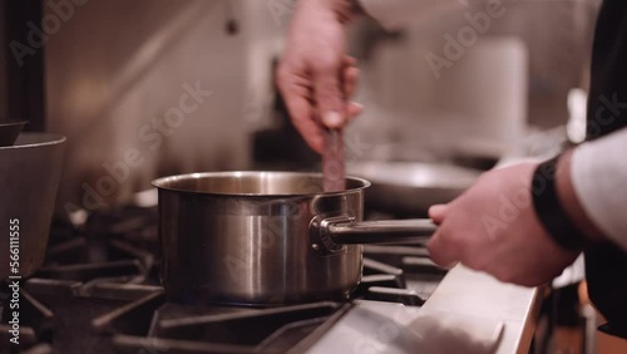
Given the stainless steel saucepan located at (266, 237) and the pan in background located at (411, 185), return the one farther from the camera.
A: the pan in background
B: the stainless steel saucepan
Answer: A
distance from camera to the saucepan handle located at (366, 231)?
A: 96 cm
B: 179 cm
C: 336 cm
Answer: A
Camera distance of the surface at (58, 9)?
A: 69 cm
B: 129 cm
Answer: B
